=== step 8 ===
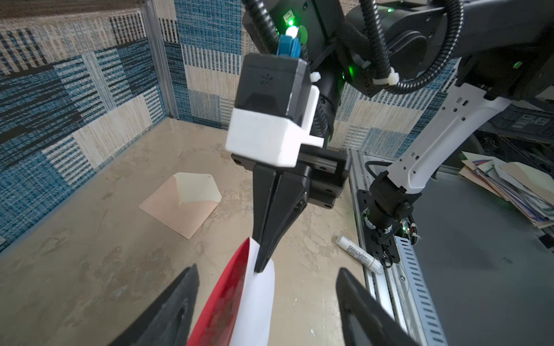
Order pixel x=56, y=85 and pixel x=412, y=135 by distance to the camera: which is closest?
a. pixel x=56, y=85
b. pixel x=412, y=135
a

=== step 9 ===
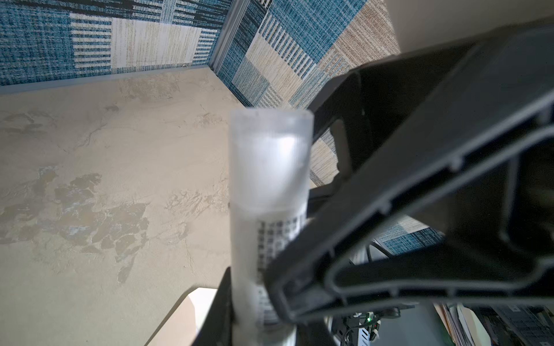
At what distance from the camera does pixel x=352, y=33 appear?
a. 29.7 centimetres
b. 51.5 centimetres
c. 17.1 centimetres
b

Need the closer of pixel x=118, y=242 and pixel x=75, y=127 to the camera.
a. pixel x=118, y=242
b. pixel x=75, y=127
a

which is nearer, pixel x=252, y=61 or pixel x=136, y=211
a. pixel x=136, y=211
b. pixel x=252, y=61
a

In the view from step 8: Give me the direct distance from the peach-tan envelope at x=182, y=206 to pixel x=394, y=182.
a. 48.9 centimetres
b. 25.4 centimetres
a

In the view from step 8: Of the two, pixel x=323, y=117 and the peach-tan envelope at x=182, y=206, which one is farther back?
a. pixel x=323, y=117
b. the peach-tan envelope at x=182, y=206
b

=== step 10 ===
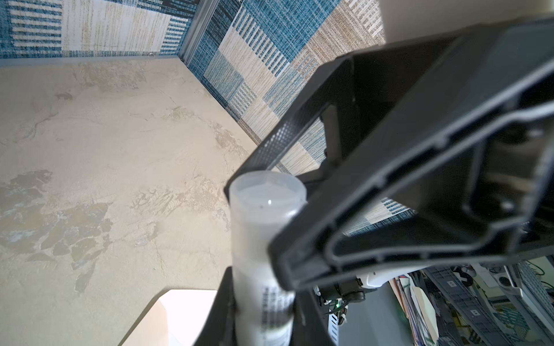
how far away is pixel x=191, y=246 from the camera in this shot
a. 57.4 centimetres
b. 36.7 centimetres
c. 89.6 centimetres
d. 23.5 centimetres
b

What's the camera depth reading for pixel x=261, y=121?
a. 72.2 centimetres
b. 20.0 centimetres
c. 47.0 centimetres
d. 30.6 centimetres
a

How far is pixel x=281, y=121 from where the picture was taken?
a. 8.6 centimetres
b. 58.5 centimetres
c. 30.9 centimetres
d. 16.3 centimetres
a

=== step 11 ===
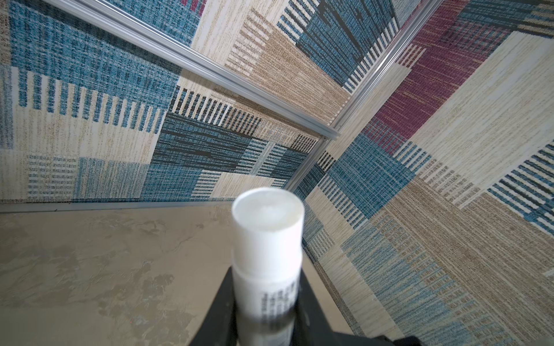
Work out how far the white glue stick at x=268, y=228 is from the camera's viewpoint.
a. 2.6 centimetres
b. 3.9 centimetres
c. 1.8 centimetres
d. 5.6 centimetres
d

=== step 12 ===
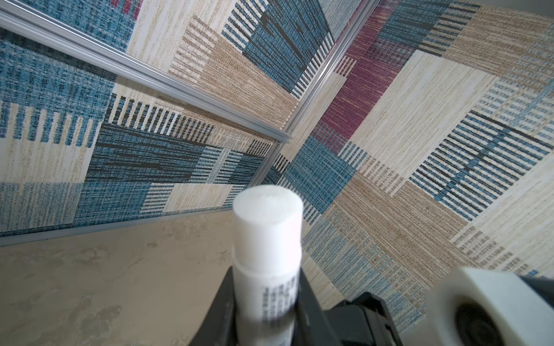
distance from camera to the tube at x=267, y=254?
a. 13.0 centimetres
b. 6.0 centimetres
b

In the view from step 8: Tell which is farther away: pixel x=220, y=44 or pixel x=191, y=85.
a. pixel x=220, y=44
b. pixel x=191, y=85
b

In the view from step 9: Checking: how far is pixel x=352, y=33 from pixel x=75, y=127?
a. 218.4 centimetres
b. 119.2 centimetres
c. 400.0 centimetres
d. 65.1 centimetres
d

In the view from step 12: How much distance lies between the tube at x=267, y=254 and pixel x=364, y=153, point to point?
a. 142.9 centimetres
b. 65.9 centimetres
b

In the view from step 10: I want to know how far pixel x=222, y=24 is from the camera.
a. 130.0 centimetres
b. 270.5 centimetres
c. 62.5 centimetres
c

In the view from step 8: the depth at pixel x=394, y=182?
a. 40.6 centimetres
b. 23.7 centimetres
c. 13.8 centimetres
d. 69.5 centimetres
a

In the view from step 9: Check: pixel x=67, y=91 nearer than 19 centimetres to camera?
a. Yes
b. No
b

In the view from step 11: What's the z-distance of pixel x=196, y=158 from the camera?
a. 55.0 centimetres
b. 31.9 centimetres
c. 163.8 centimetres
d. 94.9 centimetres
a

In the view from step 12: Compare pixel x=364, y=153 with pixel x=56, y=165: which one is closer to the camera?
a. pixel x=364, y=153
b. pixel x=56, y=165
b

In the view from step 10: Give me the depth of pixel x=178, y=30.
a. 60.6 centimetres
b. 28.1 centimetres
a

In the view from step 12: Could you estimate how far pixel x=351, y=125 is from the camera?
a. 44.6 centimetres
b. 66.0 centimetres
b

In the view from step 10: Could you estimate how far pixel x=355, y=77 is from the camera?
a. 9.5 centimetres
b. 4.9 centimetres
a

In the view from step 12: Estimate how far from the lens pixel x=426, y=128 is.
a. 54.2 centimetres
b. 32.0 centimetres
a

